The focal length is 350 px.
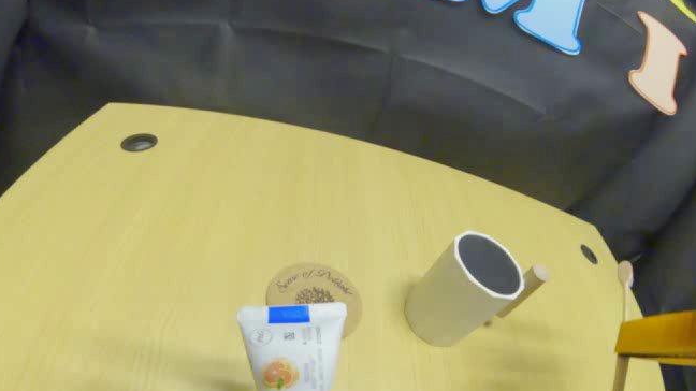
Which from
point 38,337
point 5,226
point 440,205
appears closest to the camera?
point 38,337

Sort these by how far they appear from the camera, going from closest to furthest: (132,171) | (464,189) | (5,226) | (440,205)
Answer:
(5,226), (132,171), (440,205), (464,189)

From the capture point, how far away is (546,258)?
0.582 meters

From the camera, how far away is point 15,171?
2.091 feet

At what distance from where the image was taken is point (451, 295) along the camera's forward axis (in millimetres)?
310

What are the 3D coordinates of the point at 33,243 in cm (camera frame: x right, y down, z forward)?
(-36.6, 4.0, 27.6)

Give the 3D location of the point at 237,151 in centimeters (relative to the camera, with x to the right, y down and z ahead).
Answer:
(-18.0, -8.8, 55.3)

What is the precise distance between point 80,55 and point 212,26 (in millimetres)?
344

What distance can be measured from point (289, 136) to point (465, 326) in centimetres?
49.1

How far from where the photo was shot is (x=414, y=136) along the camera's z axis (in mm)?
758

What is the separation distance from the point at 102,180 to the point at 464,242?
48.1cm

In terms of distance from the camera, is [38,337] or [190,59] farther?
[190,59]

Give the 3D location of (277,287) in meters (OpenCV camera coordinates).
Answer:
(-0.074, 0.110, 0.346)

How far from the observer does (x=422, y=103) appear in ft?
2.355

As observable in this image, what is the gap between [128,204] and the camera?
380 millimetres

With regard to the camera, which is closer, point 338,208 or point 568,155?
point 338,208

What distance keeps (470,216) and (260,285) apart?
0.421 m

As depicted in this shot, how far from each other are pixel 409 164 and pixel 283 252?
0.397 metres

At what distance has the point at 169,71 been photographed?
645mm

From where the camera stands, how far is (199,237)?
37.1 cm

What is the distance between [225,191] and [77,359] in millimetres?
312

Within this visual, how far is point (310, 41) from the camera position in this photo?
0.647m

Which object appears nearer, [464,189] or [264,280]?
[264,280]
